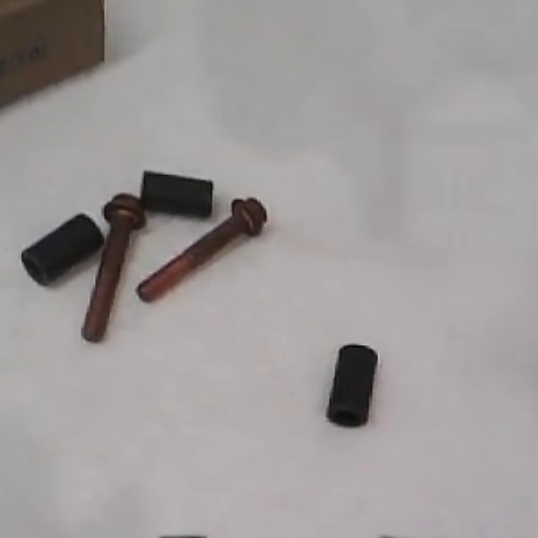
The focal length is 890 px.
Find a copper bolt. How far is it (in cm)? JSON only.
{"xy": [247, 213], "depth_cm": 41.2}
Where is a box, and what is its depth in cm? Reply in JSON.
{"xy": [27, 29], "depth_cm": 41.1}
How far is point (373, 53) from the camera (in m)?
0.493
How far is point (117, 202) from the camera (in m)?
0.396
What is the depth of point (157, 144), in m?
0.437
